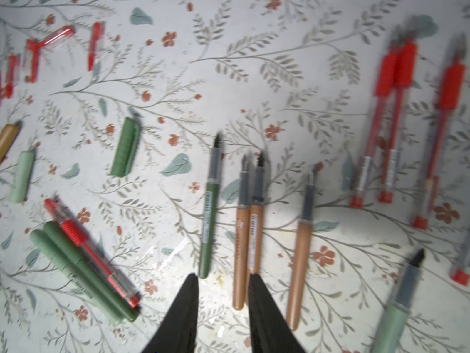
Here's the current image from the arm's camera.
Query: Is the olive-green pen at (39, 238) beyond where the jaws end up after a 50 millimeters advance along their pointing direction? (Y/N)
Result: Y
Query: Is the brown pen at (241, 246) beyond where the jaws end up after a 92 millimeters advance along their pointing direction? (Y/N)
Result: N
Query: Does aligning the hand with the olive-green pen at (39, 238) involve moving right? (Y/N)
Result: N
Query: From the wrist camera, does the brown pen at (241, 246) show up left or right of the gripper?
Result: Right
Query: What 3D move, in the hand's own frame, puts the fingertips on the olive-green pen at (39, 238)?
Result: Left: 204 millimeters, down: 68 millimeters and forward: 99 millimeters
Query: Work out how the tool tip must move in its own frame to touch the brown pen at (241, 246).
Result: Right: 12 millimeters, down: 39 millimeters and forward: 62 millimeters
